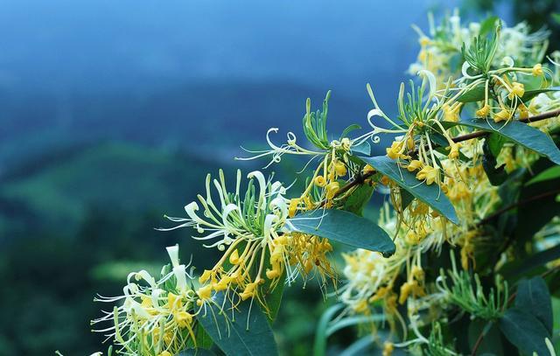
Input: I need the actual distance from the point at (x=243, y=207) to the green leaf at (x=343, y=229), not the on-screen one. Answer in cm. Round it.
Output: approx 6 cm
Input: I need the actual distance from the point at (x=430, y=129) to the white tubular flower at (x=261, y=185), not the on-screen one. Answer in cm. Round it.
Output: approx 11 cm
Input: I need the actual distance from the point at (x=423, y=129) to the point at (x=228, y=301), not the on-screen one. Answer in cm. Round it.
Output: approx 15 cm
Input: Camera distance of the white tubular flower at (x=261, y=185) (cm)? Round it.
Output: Roughly 63 cm from the viewpoint.
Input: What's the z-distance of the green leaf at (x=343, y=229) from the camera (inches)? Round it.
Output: I'd estimate 24 in.
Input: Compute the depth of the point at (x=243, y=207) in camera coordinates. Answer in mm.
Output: Approximately 627 mm.
